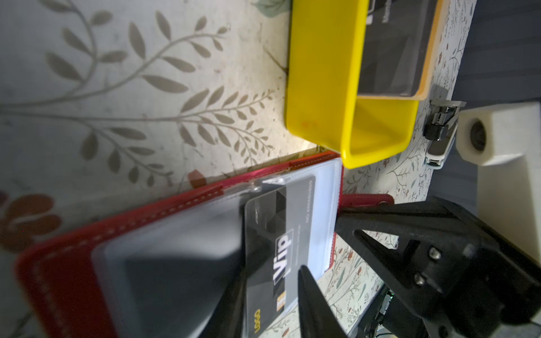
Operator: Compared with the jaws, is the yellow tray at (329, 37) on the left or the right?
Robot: The answer is right.
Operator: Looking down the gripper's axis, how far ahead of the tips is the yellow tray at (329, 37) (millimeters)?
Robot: 22 mm.
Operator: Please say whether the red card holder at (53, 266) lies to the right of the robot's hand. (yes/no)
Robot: No
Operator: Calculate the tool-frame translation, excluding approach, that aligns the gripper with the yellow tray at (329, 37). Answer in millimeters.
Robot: Go 22 mm right and 97 mm up.
